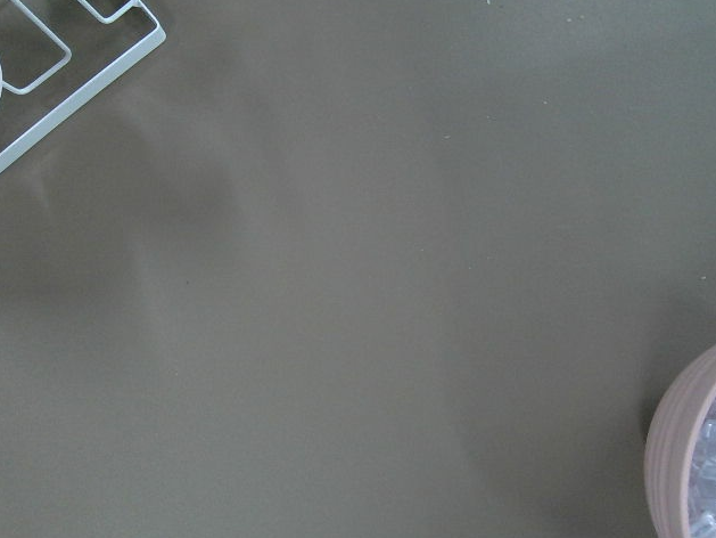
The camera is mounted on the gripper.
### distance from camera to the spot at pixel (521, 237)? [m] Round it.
0.36

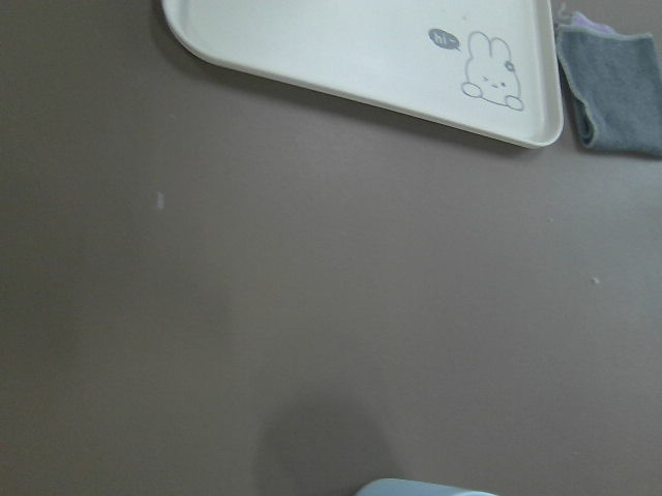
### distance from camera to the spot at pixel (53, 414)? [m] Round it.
0.23

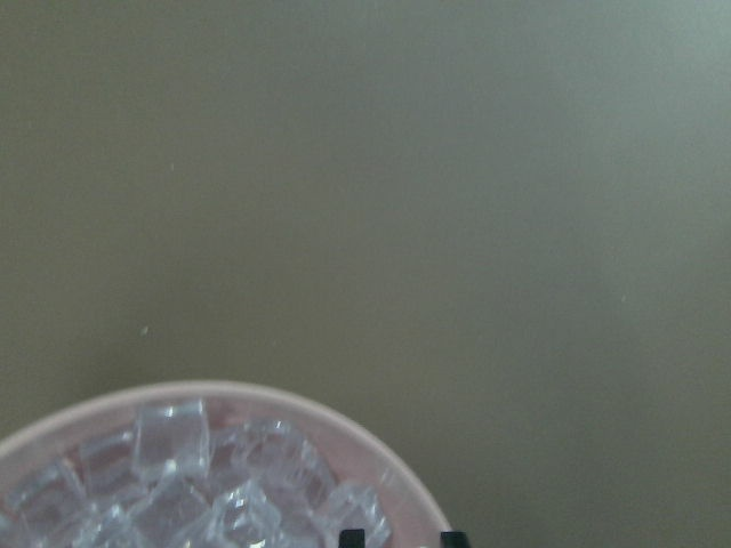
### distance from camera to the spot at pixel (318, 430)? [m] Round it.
0.24

